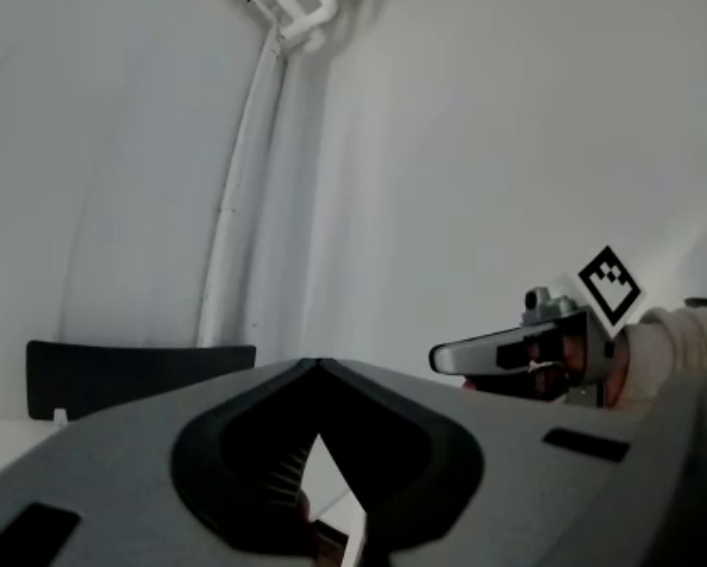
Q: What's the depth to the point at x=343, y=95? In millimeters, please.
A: 1270 mm.
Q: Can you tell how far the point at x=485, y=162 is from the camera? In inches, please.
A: 36.3 in.
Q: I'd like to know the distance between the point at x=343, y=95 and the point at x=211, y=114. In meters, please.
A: 0.806 m.
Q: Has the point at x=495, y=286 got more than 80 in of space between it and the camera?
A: No.
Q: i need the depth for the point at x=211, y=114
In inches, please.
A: 33.3 in.
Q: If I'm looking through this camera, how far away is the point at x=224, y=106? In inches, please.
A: 35.2 in.
